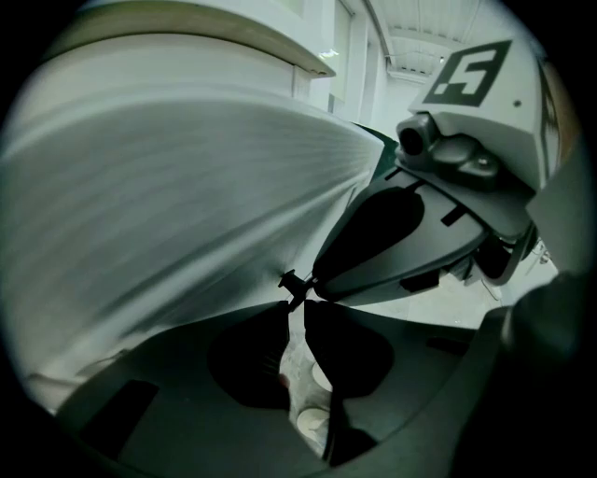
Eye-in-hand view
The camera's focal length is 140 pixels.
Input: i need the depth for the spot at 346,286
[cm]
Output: Depth: 7.1 centimeters.
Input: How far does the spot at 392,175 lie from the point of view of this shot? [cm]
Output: About 9.0 centimeters.
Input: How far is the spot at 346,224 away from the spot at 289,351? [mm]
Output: Just about 564 millimeters.
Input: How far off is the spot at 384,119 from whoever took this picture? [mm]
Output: Maybe 2230 millimeters.
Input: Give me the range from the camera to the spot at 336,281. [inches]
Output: It's about 3.1 inches away.
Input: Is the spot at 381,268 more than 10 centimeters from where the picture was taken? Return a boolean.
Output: false
